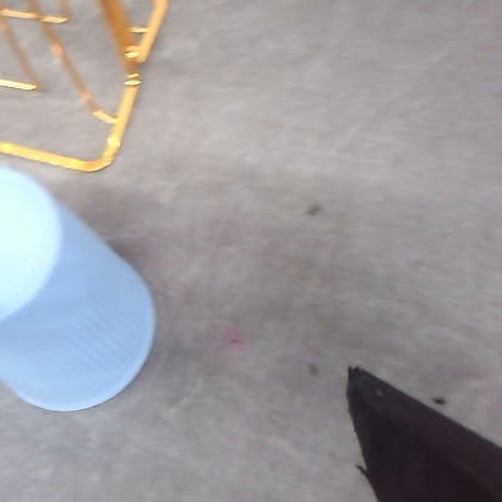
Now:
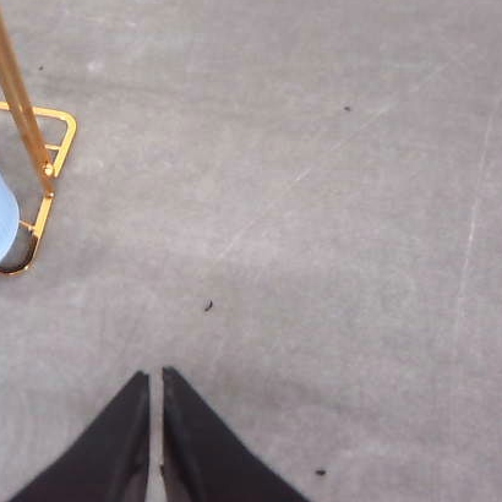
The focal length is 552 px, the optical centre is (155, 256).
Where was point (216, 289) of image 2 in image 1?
[323, 190]
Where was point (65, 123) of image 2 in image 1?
[154, 0]
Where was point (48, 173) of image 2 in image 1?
[134, 58]
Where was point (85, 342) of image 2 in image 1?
[171, 244]
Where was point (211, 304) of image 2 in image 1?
[317, 207]
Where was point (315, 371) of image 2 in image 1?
[440, 288]
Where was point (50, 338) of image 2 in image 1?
[134, 239]
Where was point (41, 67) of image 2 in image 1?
out of view
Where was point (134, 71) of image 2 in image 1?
out of view
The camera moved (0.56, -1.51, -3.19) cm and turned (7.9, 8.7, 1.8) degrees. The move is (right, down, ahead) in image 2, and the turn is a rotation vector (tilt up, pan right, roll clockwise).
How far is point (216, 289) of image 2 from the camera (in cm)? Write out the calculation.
In image 1: (323, 190)
Lens distortion: small
Without the rotation = (323, 190) rotated by (-7.9, -8.7, -1.8) degrees = (233, 264)
Shift in y = 264 - 289 = -25 px
Pixels from centre = 264 - 256 = 8 px
Depth = (focal length * move down - pixels from centre * move ahead) / shift = (552 * (-1.51) - 8 * (-3.19)) / (-25) = (-833.52 - (-25.52)) / (-25) = -808 / (-25) = 32.3 cm
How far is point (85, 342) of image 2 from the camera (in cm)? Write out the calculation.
In image 1: (171, 244)
Lens distortion: small
Without the rotation = (171, 244) rotated by (-7.9, -8.7, -1.8) degrees = (87, 322)
Shift in y = 322 - 342 = -20 px
Pixels from centre = 322 - 256 = 66 px
Depth = (focal length * move down - pixels from centre * move ahead) / shift = (552 * (-1.51) - 66 * (-3.19)) / (-20) = (-833.52 - (-210.54)) / (-20) = -622.98 / (-20) = 31.1 cm
